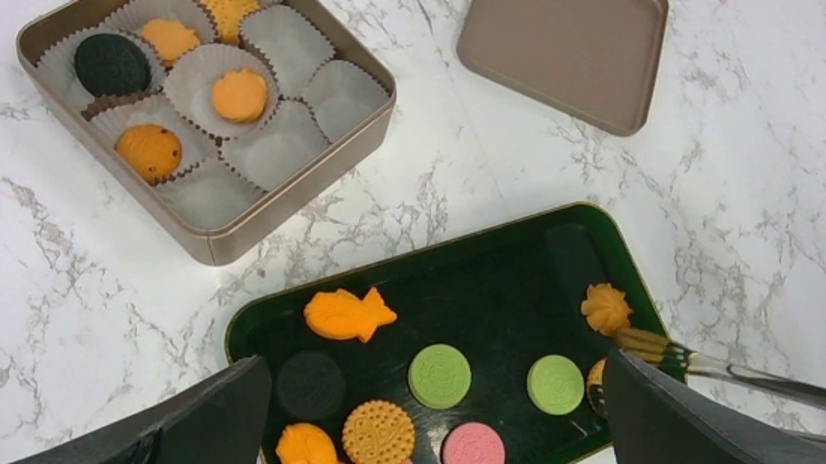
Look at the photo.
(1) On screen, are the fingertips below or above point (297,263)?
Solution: Below.
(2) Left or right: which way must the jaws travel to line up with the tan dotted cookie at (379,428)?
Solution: Left.
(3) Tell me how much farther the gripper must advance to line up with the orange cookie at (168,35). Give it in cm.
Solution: About 33.8 cm.
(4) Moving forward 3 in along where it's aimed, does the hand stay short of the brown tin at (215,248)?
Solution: Yep.
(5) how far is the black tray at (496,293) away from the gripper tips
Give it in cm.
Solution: About 30.9 cm.
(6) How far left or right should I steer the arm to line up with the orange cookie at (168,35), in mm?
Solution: Left 196 mm.
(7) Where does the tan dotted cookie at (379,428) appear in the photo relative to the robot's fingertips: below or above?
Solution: Below.
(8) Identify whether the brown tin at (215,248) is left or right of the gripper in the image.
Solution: Left.
